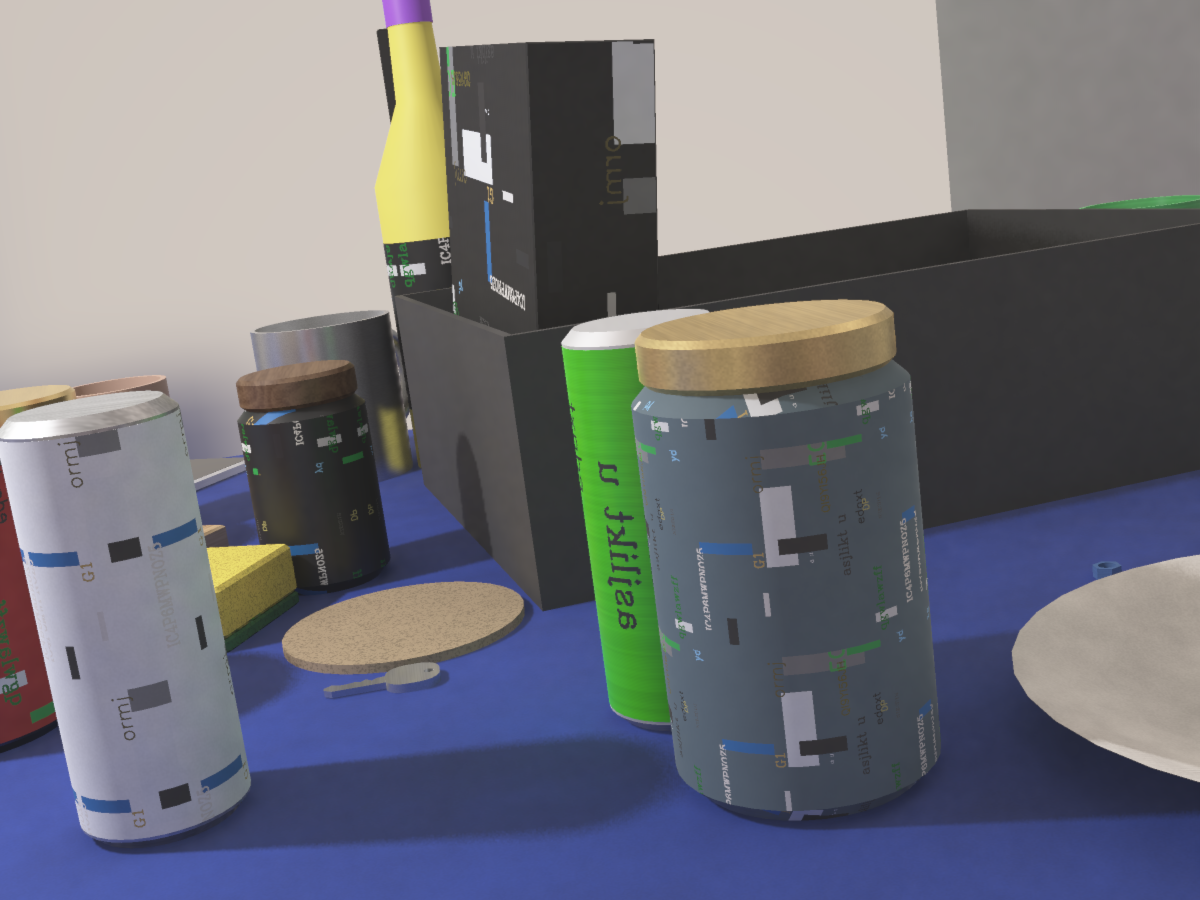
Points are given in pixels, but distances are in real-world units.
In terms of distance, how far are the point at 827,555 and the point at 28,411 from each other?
0.245m

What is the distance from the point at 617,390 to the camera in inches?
17.42

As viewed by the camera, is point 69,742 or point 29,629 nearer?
point 69,742

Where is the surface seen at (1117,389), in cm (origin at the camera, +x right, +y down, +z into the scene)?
(24.7, -2.9, 67.8)

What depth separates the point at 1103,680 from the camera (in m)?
0.436

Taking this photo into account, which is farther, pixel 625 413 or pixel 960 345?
pixel 960 345

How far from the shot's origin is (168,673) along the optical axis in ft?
1.390

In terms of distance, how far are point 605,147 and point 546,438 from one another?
145 mm

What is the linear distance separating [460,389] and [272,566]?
0.130 metres

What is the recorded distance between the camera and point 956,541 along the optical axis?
0.634 metres

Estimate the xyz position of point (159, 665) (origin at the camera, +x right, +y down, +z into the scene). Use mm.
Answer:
(-131, 64, 422)

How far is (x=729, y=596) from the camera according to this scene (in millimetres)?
382

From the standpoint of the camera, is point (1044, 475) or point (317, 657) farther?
point (1044, 475)

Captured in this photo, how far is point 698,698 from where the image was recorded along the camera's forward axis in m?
0.398

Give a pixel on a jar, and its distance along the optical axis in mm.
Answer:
(788, 556), 374 mm

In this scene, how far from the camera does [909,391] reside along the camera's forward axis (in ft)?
1.283

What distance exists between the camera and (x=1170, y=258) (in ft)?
2.214

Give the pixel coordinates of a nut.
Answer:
[1105,569]

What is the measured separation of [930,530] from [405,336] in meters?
0.353
